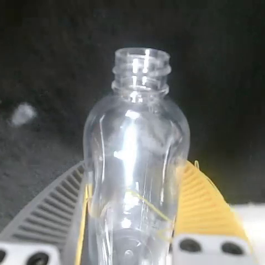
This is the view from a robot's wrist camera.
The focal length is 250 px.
Input: camera to the spot at pixel [208, 150] distance pls
A: 142 mm
B: 285 mm
Output: A
Input: Range to the spot at pixel [31, 111]?
A: 68 mm
B: 121 mm
Output: B
Input: The spot at pixel [166, 45] or the spot at pixel [259, 121], farther from camera?
A: the spot at pixel [166, 45]
B: the spot at pixel [259, 121]
Output: B
Input: From the camera, how far is the spot at pixel [69, 132]?
A: 128 mm
B: 84 mm
Output: A
Input: If you measured straight from the spot at pixel [208, 150] to the spot at pixel [259, 121] with a ruler, what would you get?
A: 31 mm
B: 51 mm
C: 85 mm
Output: A
Input: Tell me if the spot at pixel [56, 99] is nearer to the camera than 260 mm.
A: Yes
B: No
Output: A
Input: Quick check: how far is the spot at pixel [248, 120] from the spot at pixel [166, 45]?
A: 22 mm
B: 61 mm
C: 37 mm
D: 102 mm
Output: B
Input: Check: the spot at pixel [248, 120] nearer than 300 mm to camera?
A: Yes
B: No
Output: A
